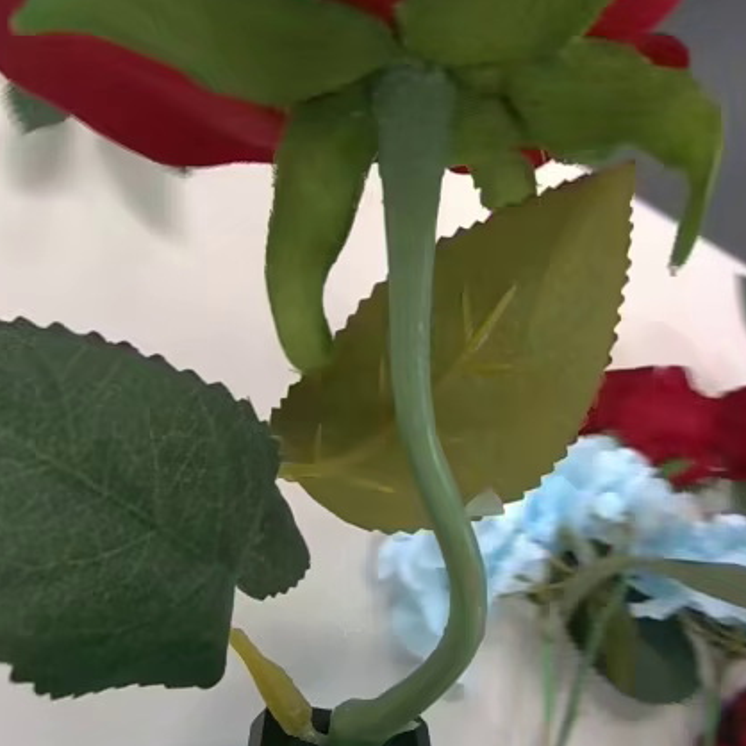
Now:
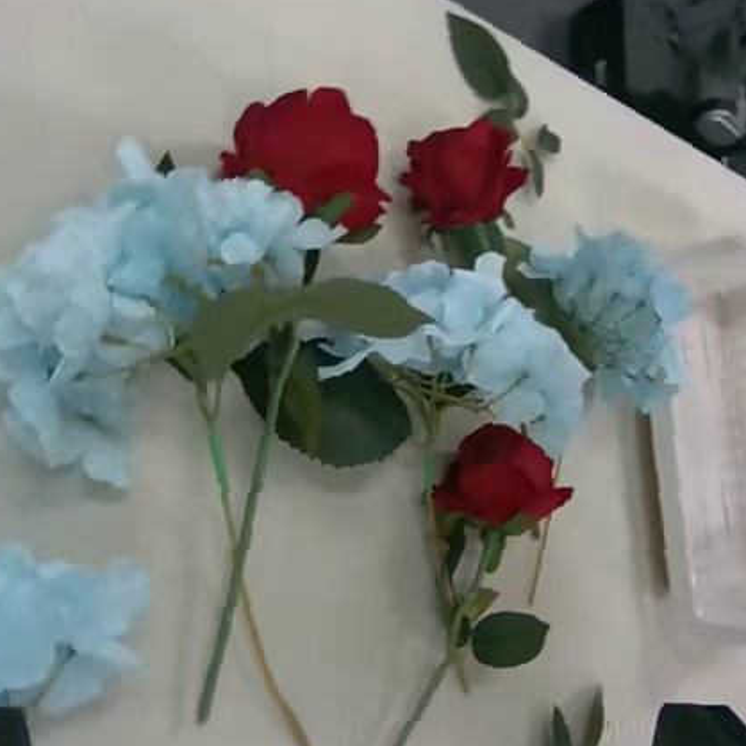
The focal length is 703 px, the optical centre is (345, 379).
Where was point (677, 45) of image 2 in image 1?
out of view
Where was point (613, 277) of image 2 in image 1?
out of view
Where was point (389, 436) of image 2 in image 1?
[684, 677]
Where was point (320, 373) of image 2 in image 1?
[632, 610]
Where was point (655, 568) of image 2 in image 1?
out of view
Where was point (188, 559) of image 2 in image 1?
out of view
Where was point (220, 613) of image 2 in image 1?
out of view
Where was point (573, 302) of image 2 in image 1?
out of view
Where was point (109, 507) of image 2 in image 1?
[450, 705]
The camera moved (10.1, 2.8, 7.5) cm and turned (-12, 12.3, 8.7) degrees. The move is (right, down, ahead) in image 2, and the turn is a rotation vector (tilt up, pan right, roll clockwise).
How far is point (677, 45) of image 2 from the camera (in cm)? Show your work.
In image 1: out of view, so can't triangulate
Depth ~ 239.3 cm
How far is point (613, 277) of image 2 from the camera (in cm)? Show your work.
In image 1: out of view, so can't triangulate
Depth ~ 51.0 cm
